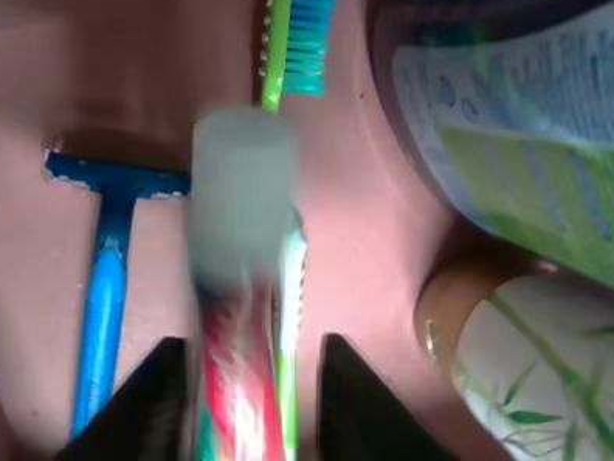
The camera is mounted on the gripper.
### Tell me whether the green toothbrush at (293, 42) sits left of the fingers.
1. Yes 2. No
2.

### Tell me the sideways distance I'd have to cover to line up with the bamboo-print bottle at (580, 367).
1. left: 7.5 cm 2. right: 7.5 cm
2.

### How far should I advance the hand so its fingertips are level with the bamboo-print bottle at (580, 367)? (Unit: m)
0.010 m

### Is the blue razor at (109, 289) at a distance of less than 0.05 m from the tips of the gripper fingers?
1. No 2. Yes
1.

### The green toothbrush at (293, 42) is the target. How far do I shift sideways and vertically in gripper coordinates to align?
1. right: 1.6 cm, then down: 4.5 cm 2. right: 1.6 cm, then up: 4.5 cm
2.

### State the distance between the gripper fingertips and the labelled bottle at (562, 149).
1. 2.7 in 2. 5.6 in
1.

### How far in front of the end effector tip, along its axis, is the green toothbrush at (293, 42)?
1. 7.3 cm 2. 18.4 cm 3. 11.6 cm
1.

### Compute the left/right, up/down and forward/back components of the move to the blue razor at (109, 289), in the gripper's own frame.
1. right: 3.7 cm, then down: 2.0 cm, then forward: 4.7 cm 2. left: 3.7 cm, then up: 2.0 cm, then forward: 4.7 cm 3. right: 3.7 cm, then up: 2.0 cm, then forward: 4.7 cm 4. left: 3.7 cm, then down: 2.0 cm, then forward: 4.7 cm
4.

